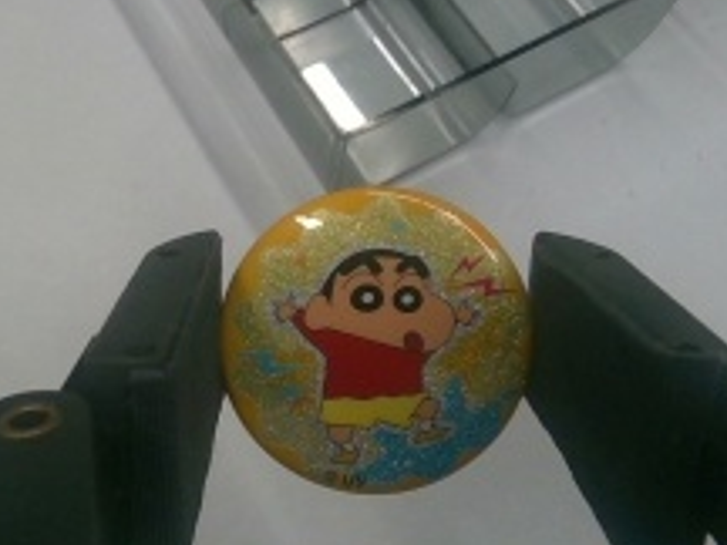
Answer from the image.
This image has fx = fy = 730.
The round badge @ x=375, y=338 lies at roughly 8.5 cm from the camera.
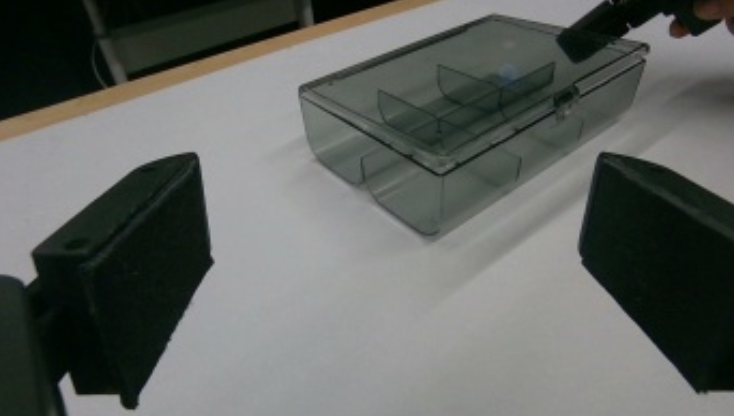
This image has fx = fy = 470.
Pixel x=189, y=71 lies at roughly 50.0 cm from the camera.
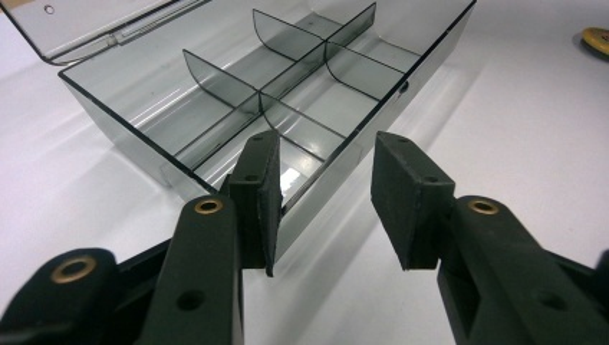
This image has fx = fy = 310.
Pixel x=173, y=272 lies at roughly 5.3 cm from the camera.
